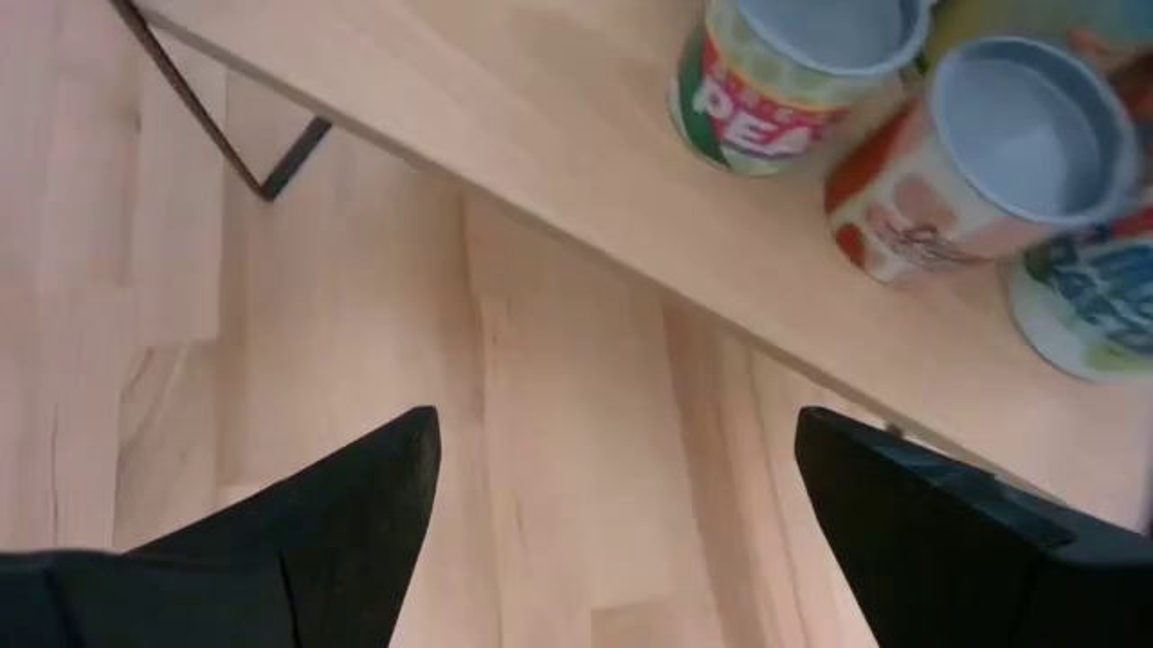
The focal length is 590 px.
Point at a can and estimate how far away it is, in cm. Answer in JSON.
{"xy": [998, 164], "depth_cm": 16.5}
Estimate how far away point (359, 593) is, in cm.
7.4
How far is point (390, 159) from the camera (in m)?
0.355
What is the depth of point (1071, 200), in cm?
16.4
